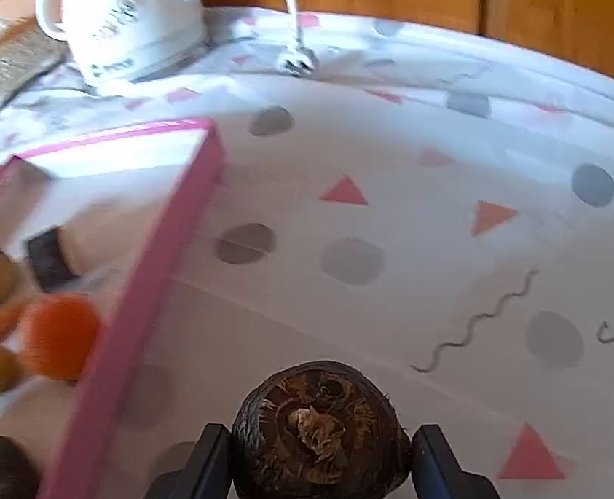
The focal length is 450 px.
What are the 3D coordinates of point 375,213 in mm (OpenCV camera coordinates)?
(36, -19, 236)

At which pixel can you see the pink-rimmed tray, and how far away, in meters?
[156,272], 0.199 meters

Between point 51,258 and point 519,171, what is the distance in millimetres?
270

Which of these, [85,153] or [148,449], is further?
[85,153]

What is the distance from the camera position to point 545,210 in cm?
23.1

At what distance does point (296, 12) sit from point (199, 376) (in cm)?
28.7

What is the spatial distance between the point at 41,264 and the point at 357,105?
215 millimetres

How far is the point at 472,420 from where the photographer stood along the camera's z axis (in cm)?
15.2

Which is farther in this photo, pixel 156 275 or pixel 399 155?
pixel 399 155

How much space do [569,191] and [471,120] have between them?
0.253 ft

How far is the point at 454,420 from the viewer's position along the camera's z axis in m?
0.153

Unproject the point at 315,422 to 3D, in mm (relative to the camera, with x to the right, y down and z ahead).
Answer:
(2, 42, 102)

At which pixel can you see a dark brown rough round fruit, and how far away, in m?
(320, 442), 0.099 m

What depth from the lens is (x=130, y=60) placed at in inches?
15.77

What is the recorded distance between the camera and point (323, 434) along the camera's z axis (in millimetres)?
100

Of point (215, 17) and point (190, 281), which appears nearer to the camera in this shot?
point (190, 281)

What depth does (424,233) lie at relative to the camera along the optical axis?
22.5 centimetres

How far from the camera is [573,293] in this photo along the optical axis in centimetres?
19.2

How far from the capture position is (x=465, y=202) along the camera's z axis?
24.0 cm
